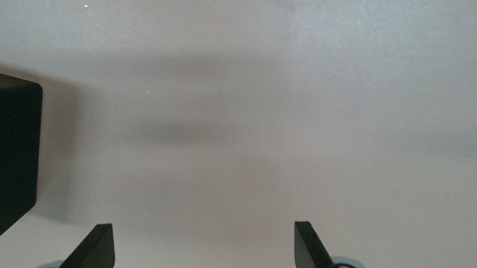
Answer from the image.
Prompt: Sideways adjustment for the black box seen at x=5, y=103? In centimeters, please. Use signs: + is left.
Response: 26.5

Prompt: How far is the black box in front of your fingers, counting only the direction they point? In centimeters, please.
Response: 23.1

Prompt: Is it an upward or downward move in the gripper's image to point at the black box?
Response: up

